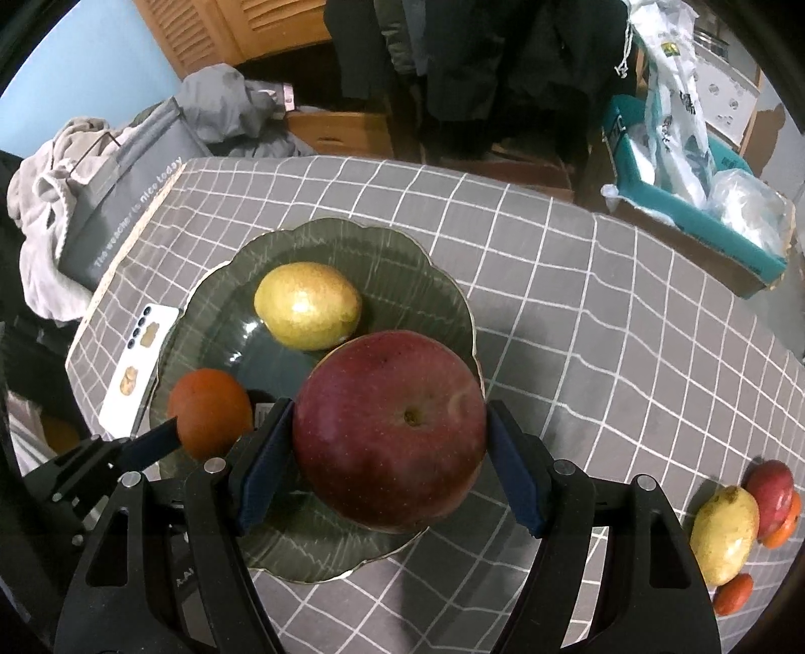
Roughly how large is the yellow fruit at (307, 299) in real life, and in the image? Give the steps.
True size ≈ 6.0 cm
Endpoints: (307, 262), (307, 350)
Size in pixels = 350 - 262 = 88 px
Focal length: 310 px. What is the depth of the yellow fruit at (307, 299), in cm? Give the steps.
Distance from the camera = focal length · true size / size in pixels = 310 · 6.0 / 88 = 21.1 cm
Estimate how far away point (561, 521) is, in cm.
5.1
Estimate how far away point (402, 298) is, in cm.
22.0
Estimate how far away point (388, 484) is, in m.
0.08
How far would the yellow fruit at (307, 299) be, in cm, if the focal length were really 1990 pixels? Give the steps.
Distance from the camera = focal length · true size / size in pixels = 1990 · 6.0 / 88 = 135.7 cm
